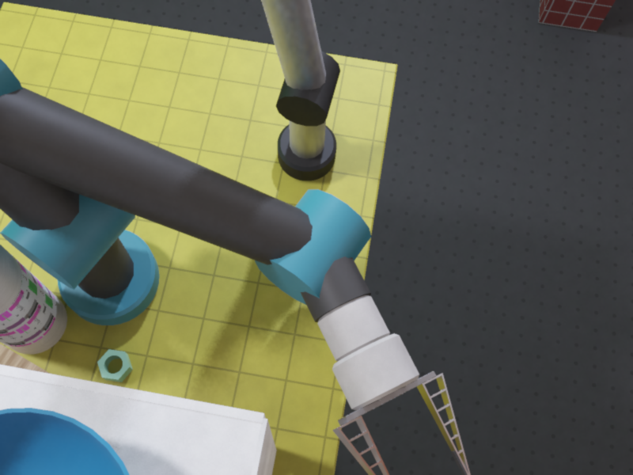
1. I'd like to know which is nearer the camera: the spot at (432, 153) or the spot at (154, 257).
the spot at (154, 257)
2. Which one is less deep in the scene, the spot at (584, 102) or the nut @ (108, 359)?
the nut @ (108, 359)
3. I'd like to know which is nearer the camera: the spot at (89, 279) or the spot at (478, 461).
the spot at (89, 279)
